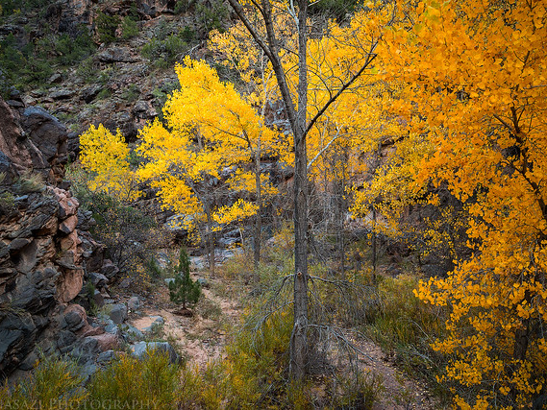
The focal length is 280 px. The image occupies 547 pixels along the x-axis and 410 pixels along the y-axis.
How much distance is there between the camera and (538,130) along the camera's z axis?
291 centimetres

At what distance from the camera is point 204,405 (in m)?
3.49

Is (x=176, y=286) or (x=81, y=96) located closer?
(x=176, y=286)

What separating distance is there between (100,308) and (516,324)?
717 centimetres

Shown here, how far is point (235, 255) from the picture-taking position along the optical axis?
13684 mm

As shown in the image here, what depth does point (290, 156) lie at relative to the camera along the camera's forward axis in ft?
31.2

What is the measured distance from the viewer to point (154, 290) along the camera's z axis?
8914 mm

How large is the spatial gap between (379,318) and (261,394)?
396 centimetres

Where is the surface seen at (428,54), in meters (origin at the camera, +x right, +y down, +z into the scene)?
(1.55, -1.51, 2.84)

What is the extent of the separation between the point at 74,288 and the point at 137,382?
3.26 meters

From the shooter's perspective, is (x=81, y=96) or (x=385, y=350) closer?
(x=385, y=350)

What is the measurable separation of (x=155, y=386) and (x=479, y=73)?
4.57m

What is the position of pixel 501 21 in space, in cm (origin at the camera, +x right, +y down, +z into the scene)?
(215, -173, 268)

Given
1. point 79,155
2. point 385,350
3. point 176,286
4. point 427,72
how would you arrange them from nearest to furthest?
point 427,72 < point 385,350 < point 176,286 < point 79,155

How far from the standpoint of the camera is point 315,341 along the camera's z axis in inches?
171

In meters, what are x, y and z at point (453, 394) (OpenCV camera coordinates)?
(2.93, 3.09, 4.64)

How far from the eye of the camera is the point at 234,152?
401 inches

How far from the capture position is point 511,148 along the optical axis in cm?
667

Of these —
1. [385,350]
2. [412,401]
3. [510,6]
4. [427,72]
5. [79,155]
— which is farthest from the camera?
[79,155]

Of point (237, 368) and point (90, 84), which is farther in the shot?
point (90, 84)

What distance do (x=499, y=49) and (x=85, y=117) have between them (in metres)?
31.1

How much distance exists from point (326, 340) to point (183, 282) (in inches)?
194

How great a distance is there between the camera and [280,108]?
16266 mm
